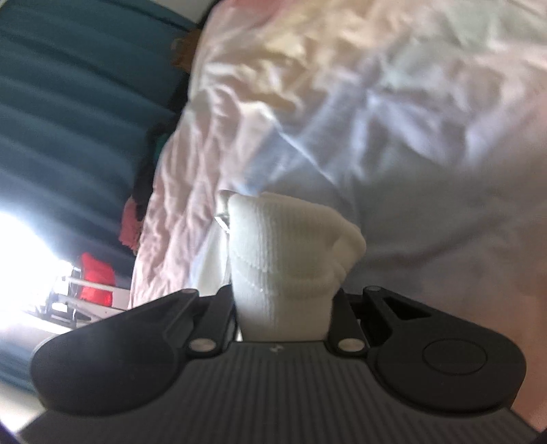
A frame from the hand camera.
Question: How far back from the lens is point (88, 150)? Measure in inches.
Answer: The camera is 44.0 inches from point (88, 150).

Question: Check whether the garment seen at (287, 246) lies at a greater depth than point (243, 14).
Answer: No.

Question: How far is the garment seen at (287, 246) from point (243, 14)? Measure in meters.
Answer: 0.530 meters or so.

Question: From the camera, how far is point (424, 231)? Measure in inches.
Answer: Close to 5.0 inches.

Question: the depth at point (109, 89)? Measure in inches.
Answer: Roughly 42.9 inches.

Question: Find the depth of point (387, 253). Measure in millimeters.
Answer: Estimated at 141 millimeters.

